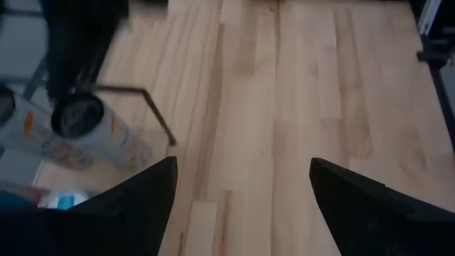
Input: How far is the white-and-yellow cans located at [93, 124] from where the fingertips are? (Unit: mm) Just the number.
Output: 196
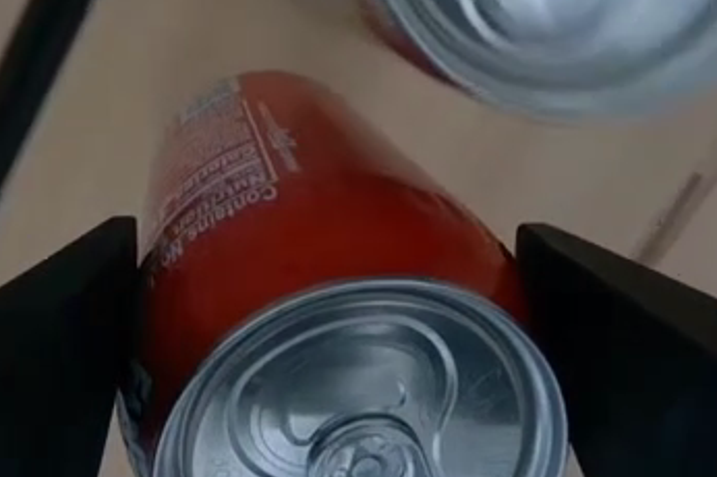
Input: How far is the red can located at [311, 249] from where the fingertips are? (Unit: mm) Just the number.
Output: 32
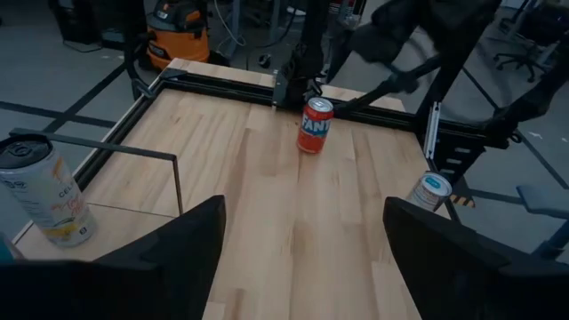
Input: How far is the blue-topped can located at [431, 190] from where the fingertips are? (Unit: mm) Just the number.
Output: 422
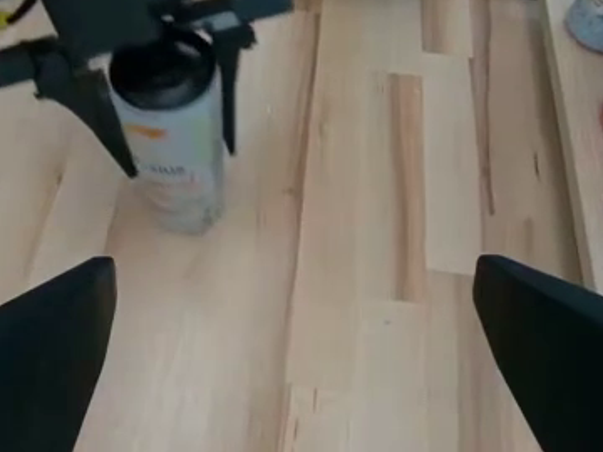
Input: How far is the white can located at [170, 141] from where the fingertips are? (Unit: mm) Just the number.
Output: 195
